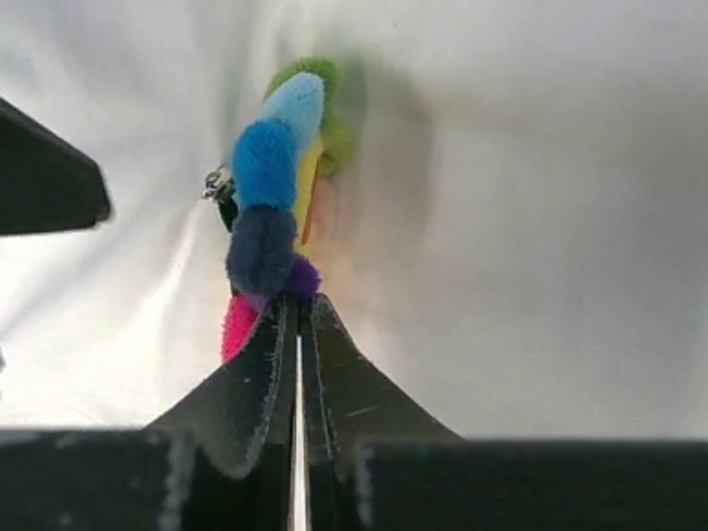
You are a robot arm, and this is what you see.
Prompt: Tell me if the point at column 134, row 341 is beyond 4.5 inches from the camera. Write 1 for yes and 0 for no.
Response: 1

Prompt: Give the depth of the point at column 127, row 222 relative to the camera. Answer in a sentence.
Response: The distance from the camera to the point at column 127, row 222 comes out to 8.6 inches.

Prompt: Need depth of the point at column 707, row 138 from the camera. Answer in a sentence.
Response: The estimated depth of the point at column 707, row 138 from the camera is 5.4 inches.

